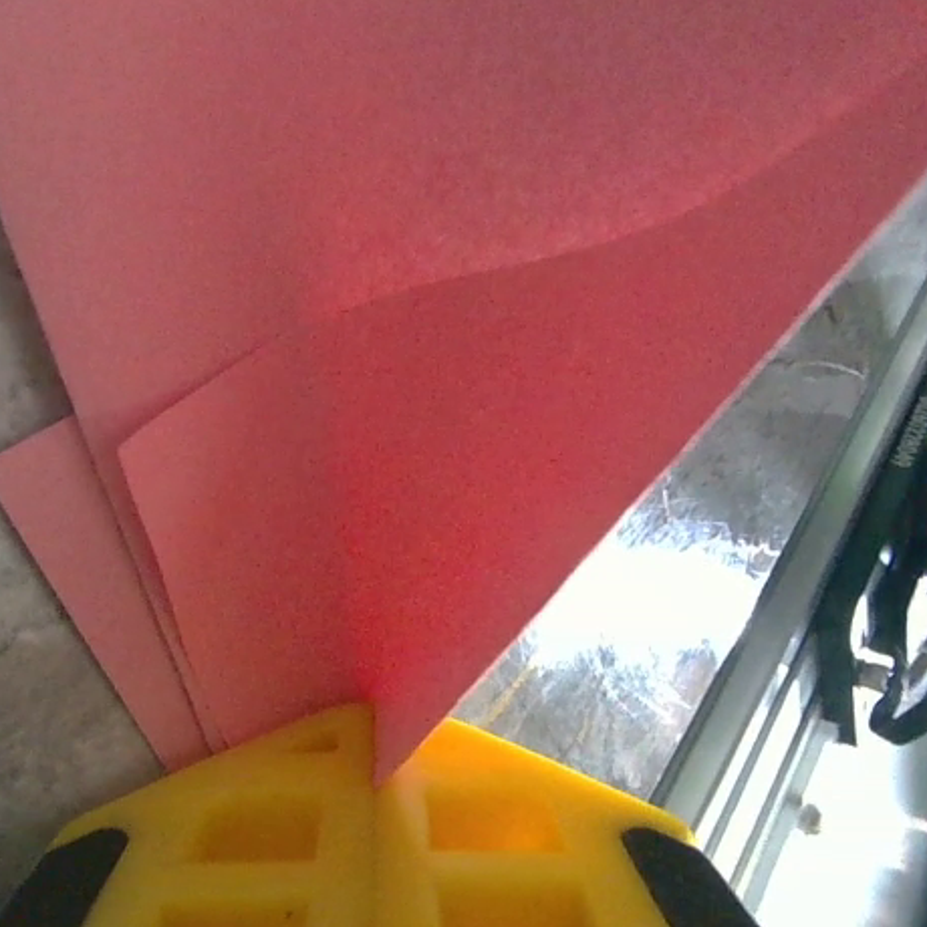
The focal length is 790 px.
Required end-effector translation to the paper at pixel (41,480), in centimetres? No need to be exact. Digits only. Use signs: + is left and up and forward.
+3, +4, -1
